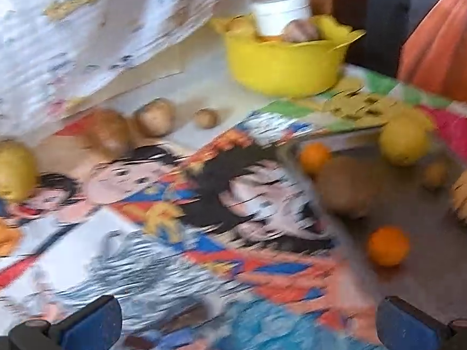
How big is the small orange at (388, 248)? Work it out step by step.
Physical size ≈ 3.2 cm
Edges: (388, 226), (388, 266)
Apparent size = 266 - 226 = 40 px
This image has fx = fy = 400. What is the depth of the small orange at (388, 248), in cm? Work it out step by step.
Depth = focal length × physical size / apparent size = 400 × 3.2 / 40 = 32.0 cm
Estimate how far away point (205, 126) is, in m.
0.485
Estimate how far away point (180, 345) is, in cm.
23.9
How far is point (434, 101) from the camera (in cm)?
59.9
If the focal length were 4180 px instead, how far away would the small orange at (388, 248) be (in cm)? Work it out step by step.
Depth = focal length × physical size / apparent size = 4180 × 3.2 / 40 = 334.4 cm
